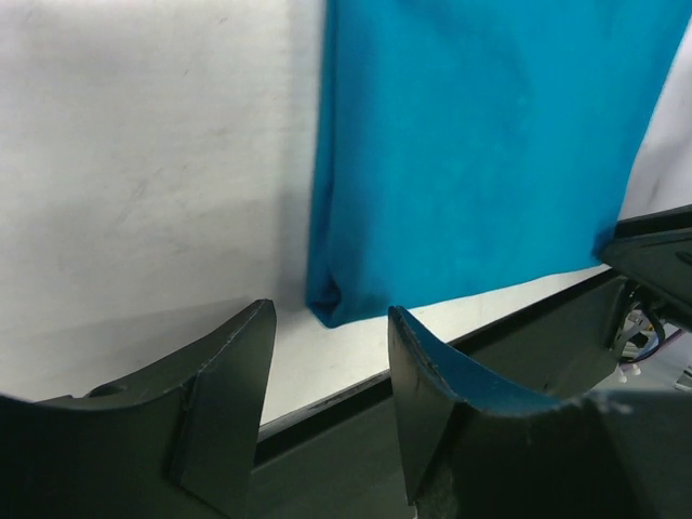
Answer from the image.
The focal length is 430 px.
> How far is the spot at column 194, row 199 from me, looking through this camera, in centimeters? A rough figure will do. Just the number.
12
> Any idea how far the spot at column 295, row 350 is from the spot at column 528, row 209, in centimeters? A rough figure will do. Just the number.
13
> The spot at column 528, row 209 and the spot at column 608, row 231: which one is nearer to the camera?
spot at column 528, row 209
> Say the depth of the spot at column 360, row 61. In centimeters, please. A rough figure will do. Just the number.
13
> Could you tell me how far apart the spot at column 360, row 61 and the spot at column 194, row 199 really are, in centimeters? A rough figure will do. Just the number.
6
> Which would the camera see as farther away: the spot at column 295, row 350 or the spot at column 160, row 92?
spot at column 295, row 350
